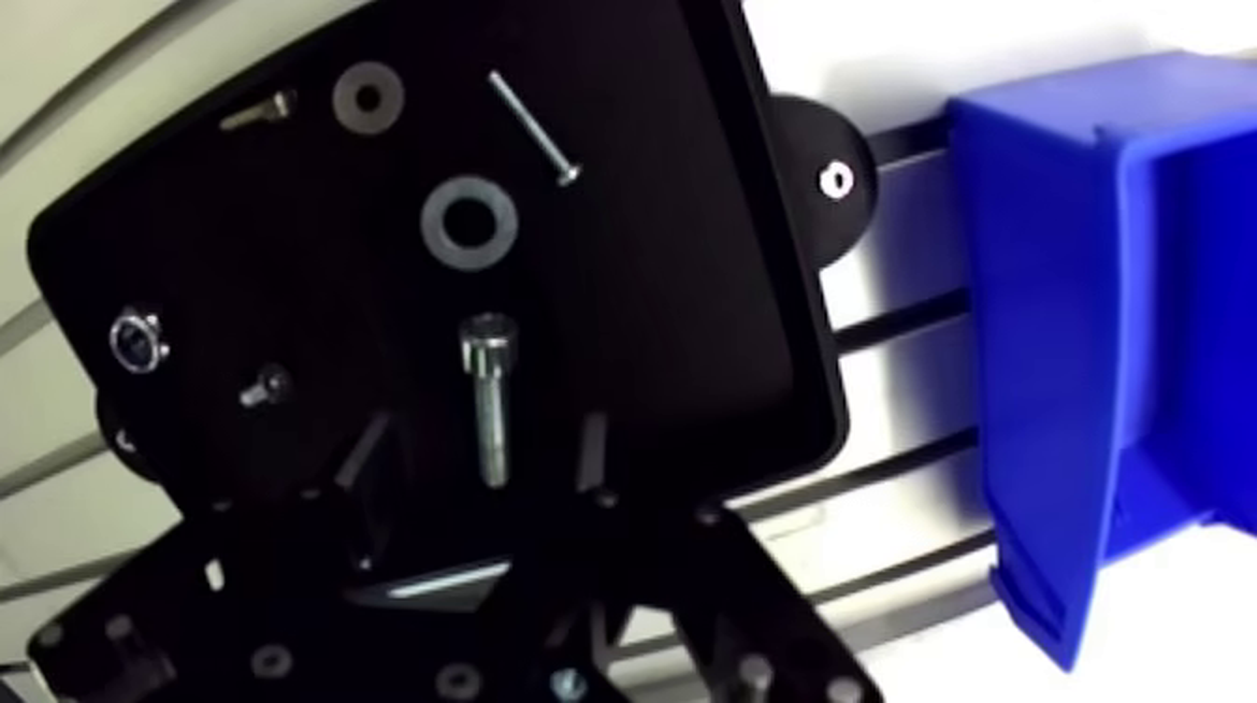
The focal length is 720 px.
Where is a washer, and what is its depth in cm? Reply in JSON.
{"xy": [474, 189], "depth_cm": 16.3}
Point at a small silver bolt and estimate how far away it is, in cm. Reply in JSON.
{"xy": [272, 111], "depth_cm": 14.5}
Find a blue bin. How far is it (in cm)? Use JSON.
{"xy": [1106, 150], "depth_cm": 9.6}
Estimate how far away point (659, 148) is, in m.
0.162
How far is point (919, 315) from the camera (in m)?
0.193
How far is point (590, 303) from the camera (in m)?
0.180
